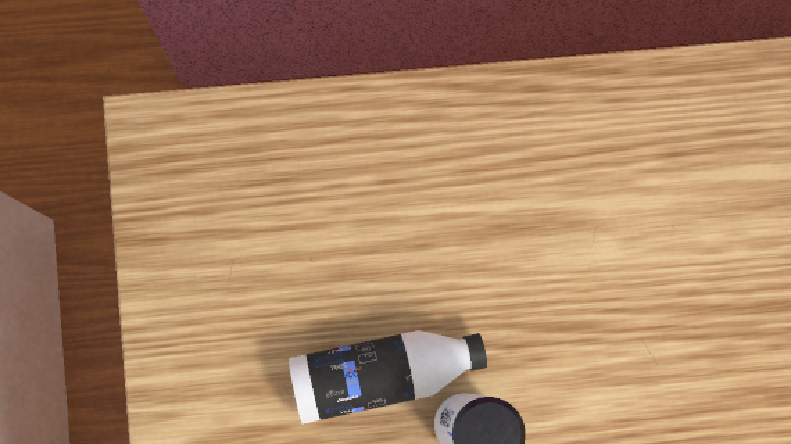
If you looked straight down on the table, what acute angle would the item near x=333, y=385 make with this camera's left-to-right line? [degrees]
12 deg
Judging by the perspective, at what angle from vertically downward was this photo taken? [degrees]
10 deg
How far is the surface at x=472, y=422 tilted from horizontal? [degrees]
0 deg
